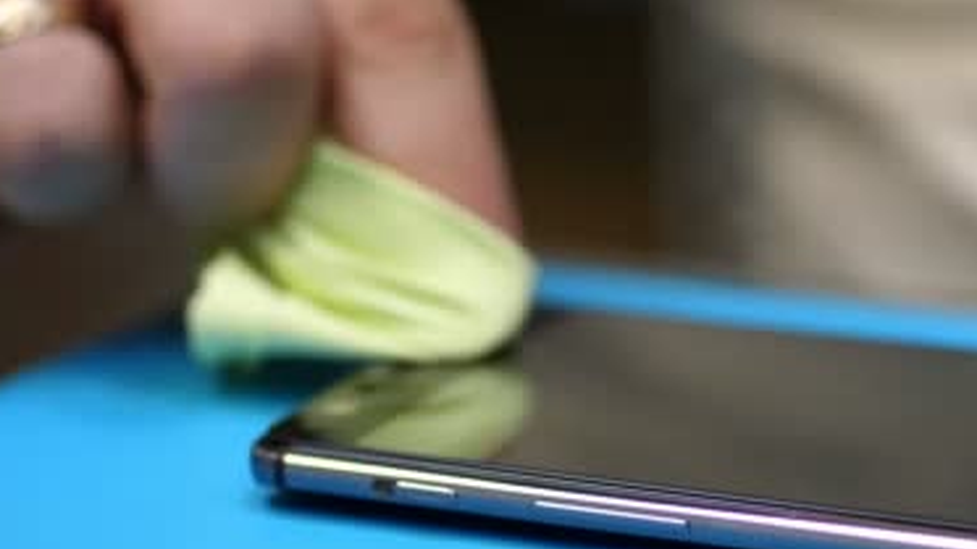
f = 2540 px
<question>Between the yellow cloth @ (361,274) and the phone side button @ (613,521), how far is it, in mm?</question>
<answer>74 millimetres.</answer>
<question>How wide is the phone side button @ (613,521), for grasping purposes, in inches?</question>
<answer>0.1 inches.</answer>
